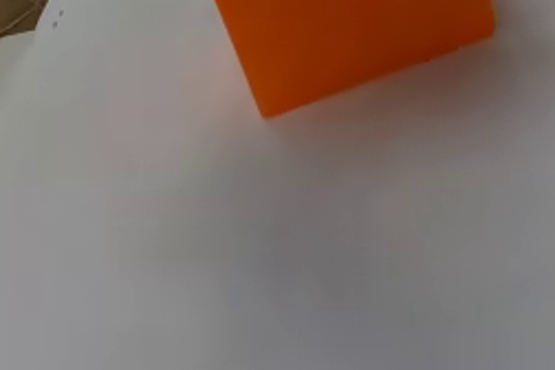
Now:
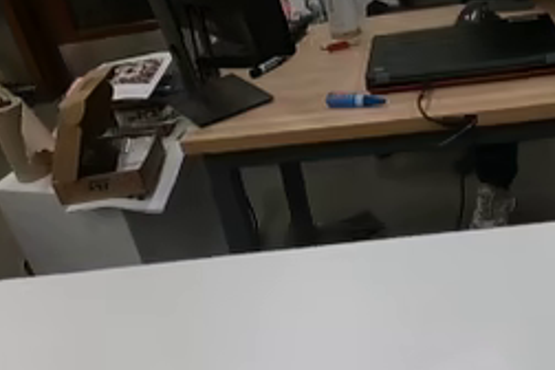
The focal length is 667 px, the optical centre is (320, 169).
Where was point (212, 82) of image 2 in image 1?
out of view
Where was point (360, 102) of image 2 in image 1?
out of view
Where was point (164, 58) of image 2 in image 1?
out of view
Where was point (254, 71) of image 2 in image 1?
out of view
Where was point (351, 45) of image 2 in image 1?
out of view
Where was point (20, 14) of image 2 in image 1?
out of view
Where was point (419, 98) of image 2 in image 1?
out of view
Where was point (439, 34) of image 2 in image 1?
out of view
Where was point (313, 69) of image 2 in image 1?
out of view
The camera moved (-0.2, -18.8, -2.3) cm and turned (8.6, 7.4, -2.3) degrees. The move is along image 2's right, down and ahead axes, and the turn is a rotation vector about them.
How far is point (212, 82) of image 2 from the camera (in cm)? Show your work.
Match in image 1: out of view, so can't triangulate
Depth by eye ≈ 140.9 cm
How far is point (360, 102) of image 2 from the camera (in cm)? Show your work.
Match in image 1: out of view, so can't triangulate
Depth by eye ≈ 118.6 cm
